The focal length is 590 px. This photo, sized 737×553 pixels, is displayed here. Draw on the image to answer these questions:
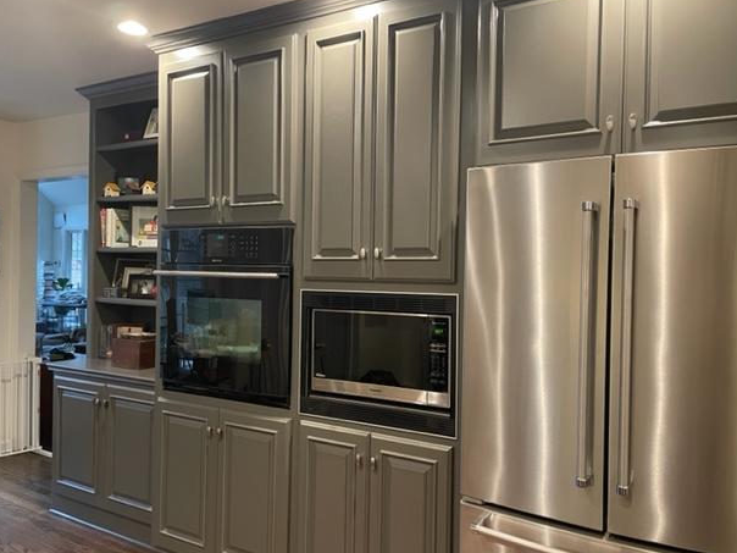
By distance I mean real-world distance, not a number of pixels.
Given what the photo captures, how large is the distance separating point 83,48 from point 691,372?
3112mm

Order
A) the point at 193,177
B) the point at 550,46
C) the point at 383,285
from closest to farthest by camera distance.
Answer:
the point at 550,46 → the point at 383,285 → the point at 193,177

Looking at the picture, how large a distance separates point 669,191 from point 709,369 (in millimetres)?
484

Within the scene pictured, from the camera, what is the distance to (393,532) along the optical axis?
2168 millimetres

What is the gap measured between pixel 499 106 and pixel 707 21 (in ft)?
2.02

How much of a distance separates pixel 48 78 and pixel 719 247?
3669mm

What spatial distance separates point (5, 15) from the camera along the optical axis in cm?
264

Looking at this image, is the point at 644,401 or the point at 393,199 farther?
the point at 393,199

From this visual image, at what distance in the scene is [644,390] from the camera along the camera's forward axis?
5.41 feet

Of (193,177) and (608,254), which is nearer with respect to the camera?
(608,254)

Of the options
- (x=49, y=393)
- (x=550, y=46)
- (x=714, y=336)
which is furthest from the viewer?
(x=49, y=393)

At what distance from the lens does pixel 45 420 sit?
4.77 m

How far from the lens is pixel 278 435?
8.11ft

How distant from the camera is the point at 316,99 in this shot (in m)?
2.38

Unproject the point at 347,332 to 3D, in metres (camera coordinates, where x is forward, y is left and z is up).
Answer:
(2.34, 0.08, -0.22)

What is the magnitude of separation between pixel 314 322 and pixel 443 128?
920 mm

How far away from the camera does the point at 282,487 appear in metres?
2.45

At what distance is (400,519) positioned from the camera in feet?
7.07

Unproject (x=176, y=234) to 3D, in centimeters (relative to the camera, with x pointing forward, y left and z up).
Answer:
(280, 92, 20)

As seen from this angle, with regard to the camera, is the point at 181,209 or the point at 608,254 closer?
the point at 608,254

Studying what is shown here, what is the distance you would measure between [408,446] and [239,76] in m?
1.72

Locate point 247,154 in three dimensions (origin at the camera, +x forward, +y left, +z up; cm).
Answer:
(257, 53, 53)

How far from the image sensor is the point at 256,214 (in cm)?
255
